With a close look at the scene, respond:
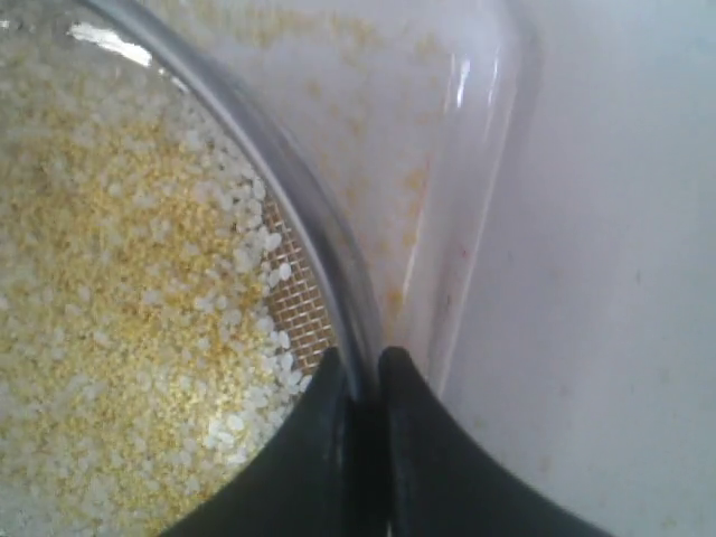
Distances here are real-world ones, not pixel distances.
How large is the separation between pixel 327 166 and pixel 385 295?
0.140 feet

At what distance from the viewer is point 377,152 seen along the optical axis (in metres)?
0.160

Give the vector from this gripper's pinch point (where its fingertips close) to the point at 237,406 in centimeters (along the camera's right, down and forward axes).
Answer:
(-3.4, 1.1, 3.2)

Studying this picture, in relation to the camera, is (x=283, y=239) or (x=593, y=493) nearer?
(x=283, y=239)

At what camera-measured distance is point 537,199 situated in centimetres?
15.7

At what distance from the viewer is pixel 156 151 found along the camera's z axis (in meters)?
0.152

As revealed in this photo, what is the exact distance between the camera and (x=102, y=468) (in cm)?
15.8

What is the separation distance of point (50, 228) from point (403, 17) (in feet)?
0.380

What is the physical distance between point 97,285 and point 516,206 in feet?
0.397

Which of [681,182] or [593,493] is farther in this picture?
[593,493]

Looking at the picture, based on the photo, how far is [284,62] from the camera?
0.528ft

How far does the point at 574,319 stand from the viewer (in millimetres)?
161

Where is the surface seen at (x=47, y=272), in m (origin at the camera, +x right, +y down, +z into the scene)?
(-0.088, 0.008, 0.159)

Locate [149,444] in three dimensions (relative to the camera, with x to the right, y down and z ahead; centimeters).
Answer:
(-5.8, 5.6, 15.6)

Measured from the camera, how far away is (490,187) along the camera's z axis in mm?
156

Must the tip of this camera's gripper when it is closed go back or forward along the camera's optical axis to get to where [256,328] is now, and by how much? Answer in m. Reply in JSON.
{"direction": "forward", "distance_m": 0.032}

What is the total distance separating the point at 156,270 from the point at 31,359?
4.5 centimetres

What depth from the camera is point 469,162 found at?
15.5 centimetres

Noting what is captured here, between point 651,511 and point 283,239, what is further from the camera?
point 651,511

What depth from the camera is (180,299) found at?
15.4cm

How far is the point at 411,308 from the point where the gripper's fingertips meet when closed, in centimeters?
5.1

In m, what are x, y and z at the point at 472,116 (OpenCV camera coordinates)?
(0.032, -0.035, 0.153)

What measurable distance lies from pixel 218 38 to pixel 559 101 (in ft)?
0.323

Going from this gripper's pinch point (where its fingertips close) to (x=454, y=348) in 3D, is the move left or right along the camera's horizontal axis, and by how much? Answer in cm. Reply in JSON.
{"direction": "right", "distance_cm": 2.8}

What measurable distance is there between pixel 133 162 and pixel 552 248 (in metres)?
0.120
